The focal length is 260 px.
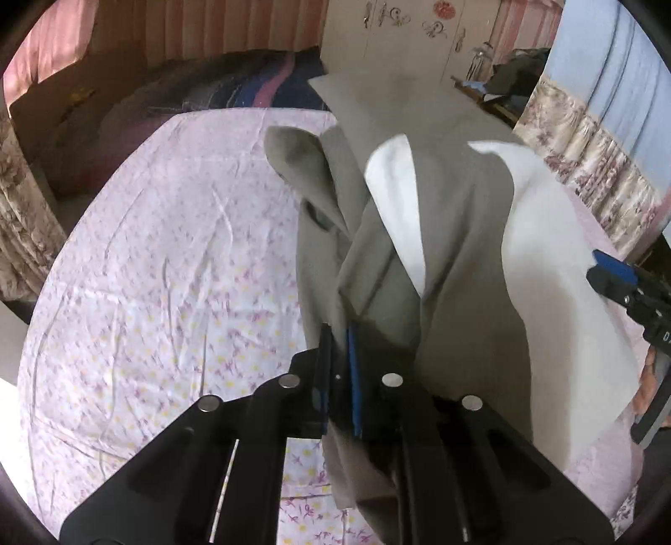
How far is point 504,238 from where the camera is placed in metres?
0.116

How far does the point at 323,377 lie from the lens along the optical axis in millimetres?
81

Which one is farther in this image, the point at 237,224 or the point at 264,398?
the point at 237,224

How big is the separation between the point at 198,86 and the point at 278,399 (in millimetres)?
1543

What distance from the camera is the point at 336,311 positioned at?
0.428ft

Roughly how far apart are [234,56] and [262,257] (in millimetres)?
2666

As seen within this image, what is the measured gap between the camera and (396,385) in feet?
0.239

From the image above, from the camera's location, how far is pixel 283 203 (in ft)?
0.759

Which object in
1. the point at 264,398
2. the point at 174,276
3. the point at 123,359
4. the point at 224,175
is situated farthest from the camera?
the point at 224,175

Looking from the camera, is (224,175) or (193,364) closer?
(193,364)

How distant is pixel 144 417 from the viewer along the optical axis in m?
0.105

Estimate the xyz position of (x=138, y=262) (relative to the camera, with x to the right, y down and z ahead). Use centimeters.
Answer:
(-16.2, -0.5, 16.7)

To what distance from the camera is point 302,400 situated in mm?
72

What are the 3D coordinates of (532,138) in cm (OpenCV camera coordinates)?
(49.9, -32.8, 45.3)

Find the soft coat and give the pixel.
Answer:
(461, 260)

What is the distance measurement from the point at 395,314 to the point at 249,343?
9.0 cm

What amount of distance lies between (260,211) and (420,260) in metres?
0.151

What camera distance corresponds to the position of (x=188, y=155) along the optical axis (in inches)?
10.37
